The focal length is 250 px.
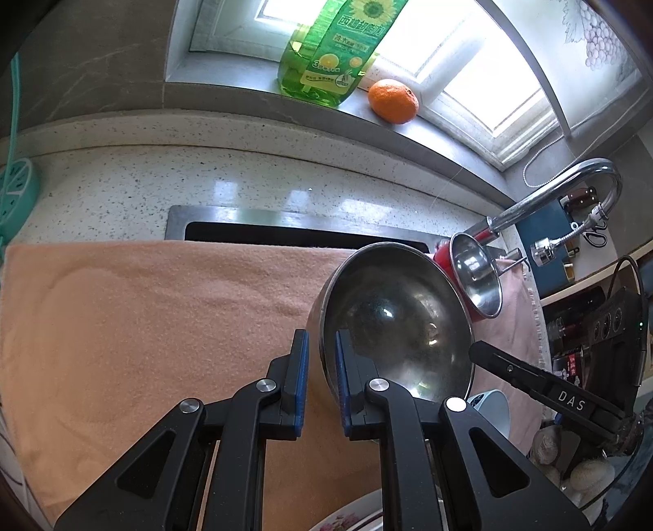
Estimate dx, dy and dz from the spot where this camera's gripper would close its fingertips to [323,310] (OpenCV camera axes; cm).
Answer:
(0.1, -1.4, 0.3)

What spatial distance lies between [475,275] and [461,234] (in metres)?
0.065

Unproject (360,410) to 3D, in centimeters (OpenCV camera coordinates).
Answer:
(1.2, 4.5, 7.2)

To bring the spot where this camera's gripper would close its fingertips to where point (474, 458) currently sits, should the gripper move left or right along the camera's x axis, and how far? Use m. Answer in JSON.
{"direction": "right", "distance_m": 0.040}

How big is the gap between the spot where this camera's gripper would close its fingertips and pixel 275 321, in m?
0.072

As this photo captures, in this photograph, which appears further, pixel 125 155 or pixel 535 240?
pixel 535 240

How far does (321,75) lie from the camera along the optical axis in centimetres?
21.2

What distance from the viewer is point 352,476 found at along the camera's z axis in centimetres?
16.2

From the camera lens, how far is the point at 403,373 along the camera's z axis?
0.178 meters

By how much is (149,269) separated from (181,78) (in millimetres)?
216

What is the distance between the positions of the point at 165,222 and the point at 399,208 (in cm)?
32.9

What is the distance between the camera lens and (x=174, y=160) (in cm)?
24.1

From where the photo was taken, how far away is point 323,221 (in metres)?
0.294

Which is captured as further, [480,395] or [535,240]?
[535,240]

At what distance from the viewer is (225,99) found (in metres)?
0.221

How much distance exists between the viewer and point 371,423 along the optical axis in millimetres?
66

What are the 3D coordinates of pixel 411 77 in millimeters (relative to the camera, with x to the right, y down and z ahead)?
(158, -343, 324)

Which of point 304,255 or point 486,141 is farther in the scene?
point 486,141

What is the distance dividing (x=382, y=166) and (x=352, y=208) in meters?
0.097

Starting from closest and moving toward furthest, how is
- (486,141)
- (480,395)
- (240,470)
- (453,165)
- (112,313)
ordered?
(240,470) → (112,313) → (480,395) → (453,165) → (486,141)

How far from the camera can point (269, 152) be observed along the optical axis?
0.980ft

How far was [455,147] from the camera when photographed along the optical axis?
416mm

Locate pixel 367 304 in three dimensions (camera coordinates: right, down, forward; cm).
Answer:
(3.4, 2.4, 18.5)

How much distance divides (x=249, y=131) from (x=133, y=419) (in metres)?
0.312

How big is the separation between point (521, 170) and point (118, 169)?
86.2 centimetres

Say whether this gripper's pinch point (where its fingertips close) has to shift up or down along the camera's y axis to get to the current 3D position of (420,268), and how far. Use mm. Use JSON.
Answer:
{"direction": "up", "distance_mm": 38}

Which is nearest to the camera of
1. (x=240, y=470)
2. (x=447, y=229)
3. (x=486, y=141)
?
(x=240, y=470)
